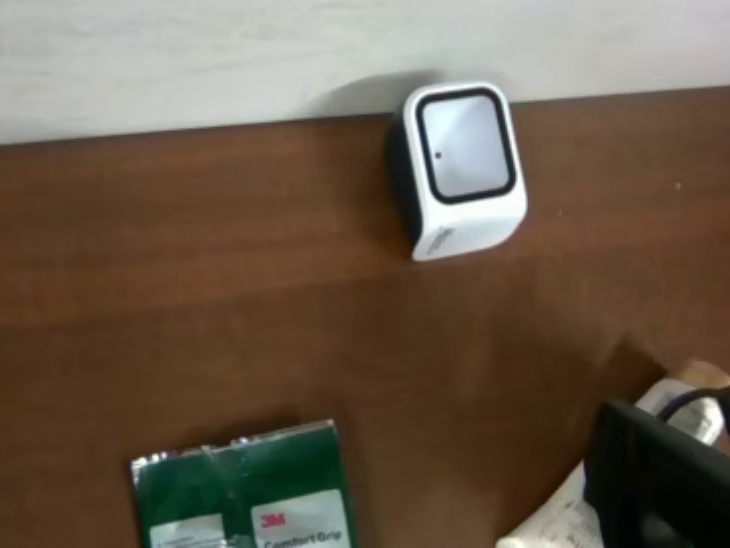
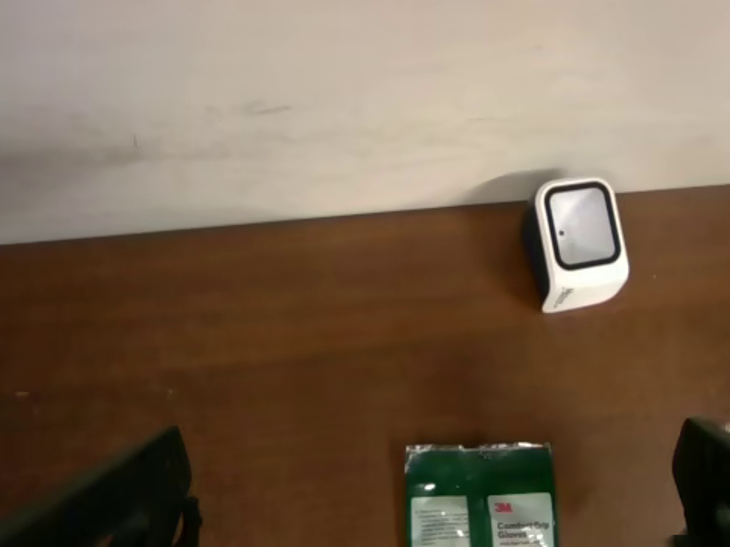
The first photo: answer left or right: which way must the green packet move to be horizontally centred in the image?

right

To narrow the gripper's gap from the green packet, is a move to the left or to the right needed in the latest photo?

right

